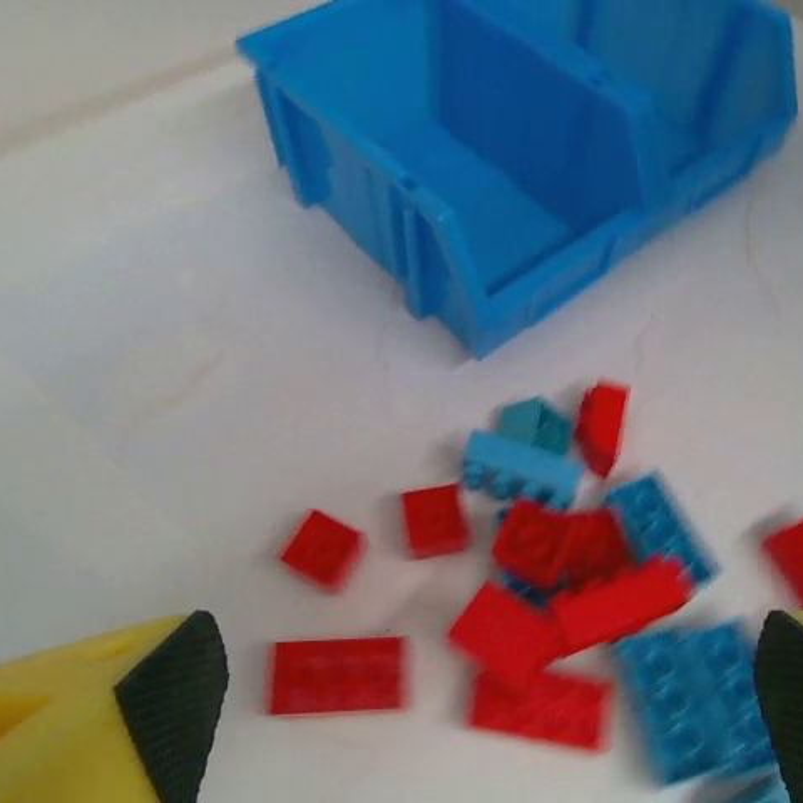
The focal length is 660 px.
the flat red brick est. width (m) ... 0.03
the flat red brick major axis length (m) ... 0.06
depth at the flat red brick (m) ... 0.30
